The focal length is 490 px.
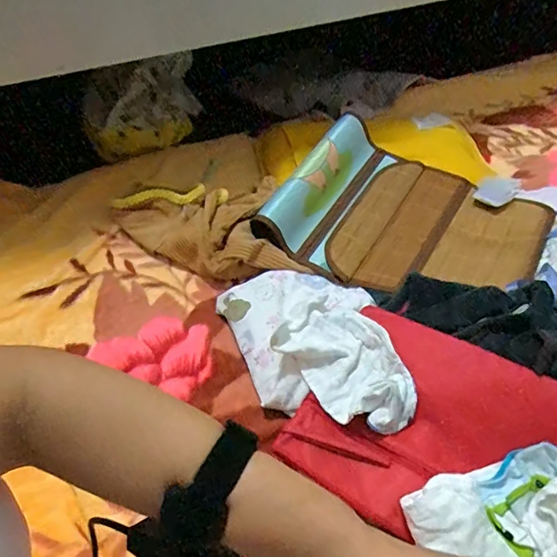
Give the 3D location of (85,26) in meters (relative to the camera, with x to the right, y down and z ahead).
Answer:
(-0.318, -0.411, 0.819)

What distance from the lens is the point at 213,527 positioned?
0.261 m

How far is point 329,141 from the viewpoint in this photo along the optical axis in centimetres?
86.7

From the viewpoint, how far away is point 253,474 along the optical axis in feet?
0.842

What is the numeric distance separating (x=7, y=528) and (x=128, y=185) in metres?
0.757

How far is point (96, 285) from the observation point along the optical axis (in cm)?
77.5

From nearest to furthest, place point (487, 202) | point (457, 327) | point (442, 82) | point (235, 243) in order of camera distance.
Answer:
point (457, 327), point (235, 243), point (487, 202), point (442, 82)

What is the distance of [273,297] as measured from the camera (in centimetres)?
71.1

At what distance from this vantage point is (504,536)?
496mm

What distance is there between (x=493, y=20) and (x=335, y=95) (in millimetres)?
355

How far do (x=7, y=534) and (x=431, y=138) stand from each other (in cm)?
95.5

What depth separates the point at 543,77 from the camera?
3.979 ft

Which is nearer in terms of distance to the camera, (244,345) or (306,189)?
(244,345)

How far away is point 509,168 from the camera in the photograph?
101.5 centimetres

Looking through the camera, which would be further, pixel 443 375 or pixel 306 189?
pixel 306 189

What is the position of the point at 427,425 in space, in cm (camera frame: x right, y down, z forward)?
(19.1, 19.0, 62.0)

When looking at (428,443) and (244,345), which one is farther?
(244,345)

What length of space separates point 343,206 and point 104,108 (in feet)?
1.635

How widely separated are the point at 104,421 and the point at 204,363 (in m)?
0.427

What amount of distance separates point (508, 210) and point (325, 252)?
0.322 meters

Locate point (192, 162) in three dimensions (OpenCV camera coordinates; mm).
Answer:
(-175, -231, 997)

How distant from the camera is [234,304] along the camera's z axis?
0.704 meters

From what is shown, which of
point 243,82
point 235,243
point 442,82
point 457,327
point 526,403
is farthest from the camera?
point 442,82
